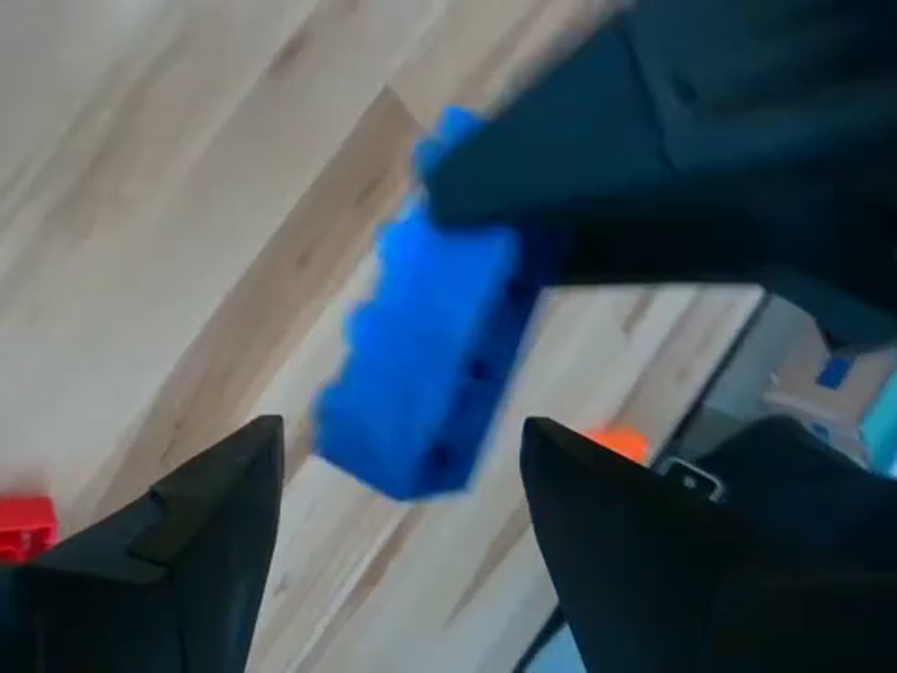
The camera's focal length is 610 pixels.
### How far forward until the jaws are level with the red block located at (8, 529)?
82 millimeters

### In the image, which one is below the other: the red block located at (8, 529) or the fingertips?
The red block located at (8, 529)

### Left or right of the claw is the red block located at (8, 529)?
Left

